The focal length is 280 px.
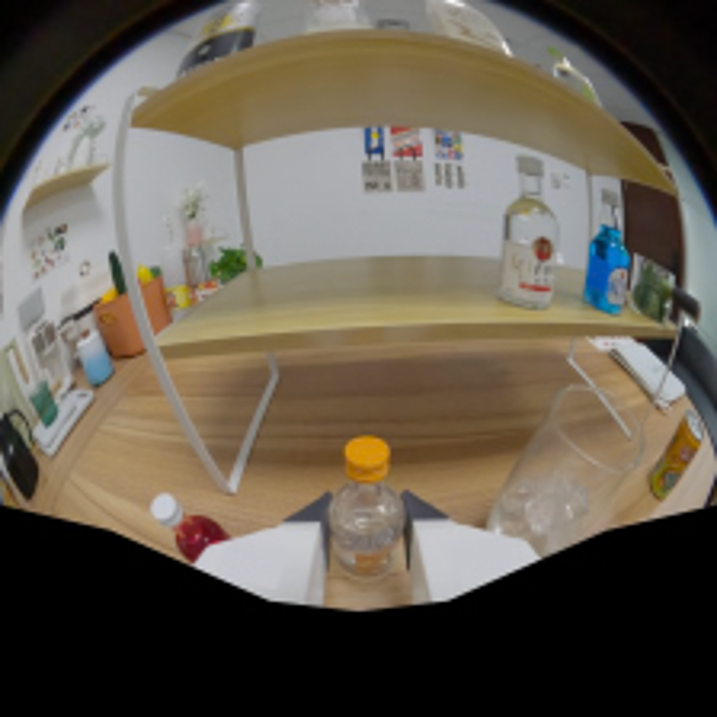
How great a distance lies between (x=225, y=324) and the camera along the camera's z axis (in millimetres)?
154

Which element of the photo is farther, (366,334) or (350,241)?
(350,241)

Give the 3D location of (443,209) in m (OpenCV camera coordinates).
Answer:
(0.582, -1.040, 1.664)

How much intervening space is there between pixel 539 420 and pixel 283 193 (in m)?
1.941

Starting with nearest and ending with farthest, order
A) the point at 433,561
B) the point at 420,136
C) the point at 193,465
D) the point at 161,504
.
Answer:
the point at 433,561 → the point at 161,504 → the point at 193,465 → the point at 420,136

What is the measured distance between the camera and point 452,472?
234mm

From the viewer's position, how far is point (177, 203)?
1006 mm

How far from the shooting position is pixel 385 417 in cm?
30.7

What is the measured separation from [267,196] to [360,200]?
64.1 cm

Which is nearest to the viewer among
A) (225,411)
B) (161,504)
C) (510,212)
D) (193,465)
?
(161,504)

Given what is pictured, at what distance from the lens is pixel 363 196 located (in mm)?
1635

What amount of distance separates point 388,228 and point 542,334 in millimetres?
1839

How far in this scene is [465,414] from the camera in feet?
0.980

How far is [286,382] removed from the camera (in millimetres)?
378

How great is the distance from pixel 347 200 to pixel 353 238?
0.277 meters

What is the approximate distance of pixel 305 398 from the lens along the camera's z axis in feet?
1.136

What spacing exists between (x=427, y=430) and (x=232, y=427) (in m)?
0.224

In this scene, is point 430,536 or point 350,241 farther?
point 350,241

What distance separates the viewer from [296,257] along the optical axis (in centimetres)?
184.5

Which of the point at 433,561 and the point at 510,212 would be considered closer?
the point at 433,561

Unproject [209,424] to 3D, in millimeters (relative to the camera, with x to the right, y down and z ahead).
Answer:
(-186, 79, 307)

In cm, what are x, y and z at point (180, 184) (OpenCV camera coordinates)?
(-91.5, -90.9, 98.5)

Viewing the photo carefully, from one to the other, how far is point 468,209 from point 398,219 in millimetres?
519
